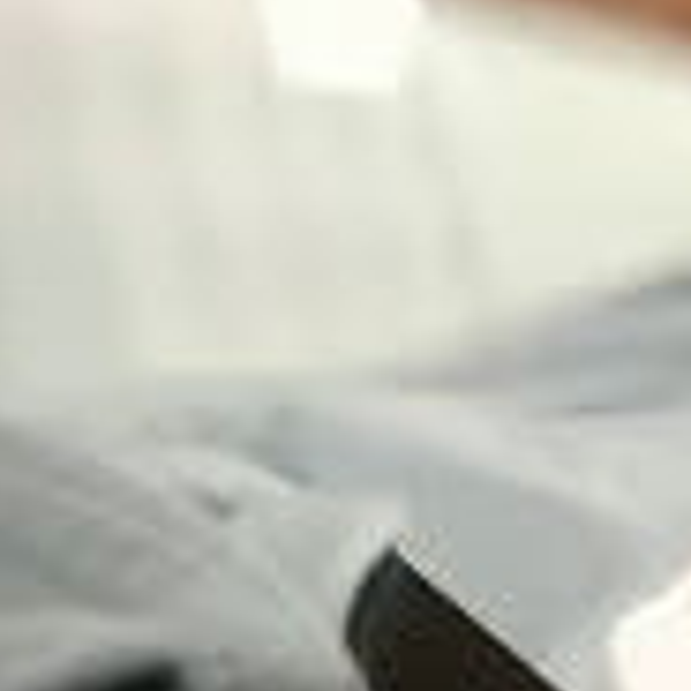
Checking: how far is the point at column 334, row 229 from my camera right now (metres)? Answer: 0.884
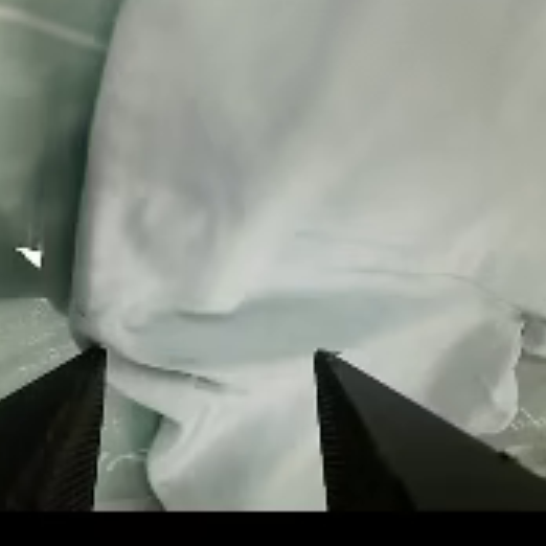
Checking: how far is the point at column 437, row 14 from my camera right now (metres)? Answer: 0.196
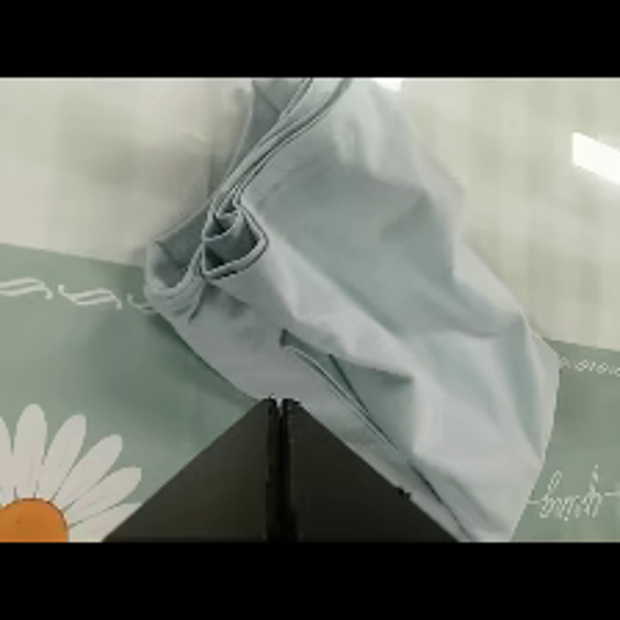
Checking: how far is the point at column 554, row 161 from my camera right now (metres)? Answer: 0.588
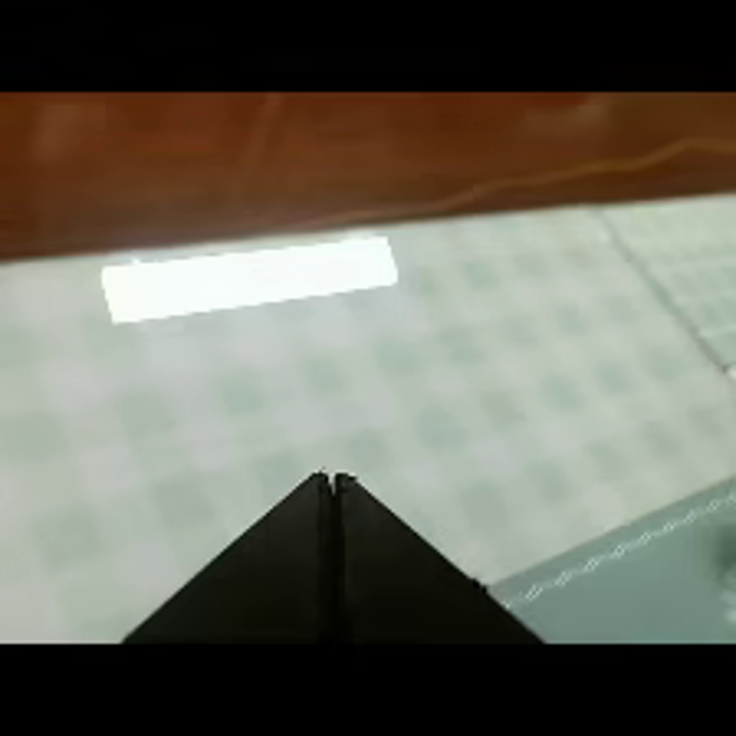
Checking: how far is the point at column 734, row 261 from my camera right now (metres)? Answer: 1.001
